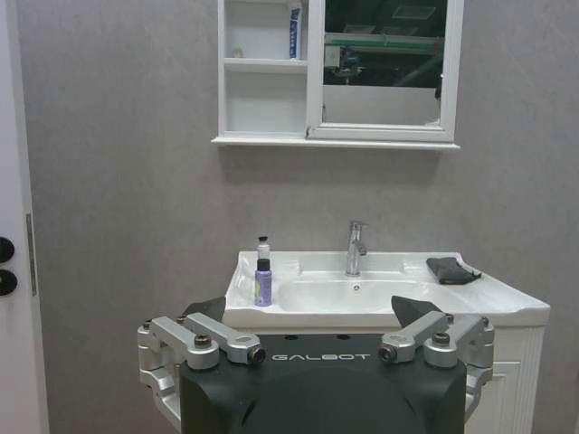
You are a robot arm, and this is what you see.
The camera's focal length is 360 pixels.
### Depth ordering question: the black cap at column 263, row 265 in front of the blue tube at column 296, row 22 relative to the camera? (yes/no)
Yes.

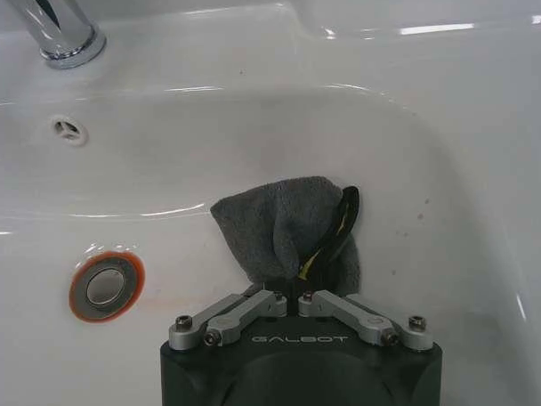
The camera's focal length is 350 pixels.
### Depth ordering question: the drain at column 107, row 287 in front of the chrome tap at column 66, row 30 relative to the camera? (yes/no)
No.

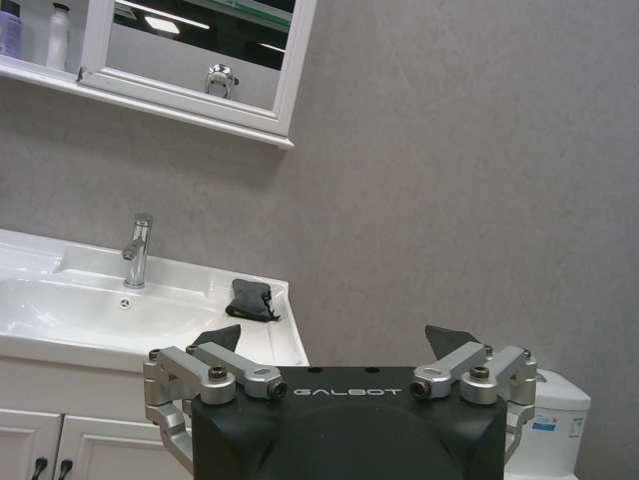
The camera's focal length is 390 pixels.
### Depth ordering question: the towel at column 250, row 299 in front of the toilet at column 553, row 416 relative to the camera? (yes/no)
Yes.

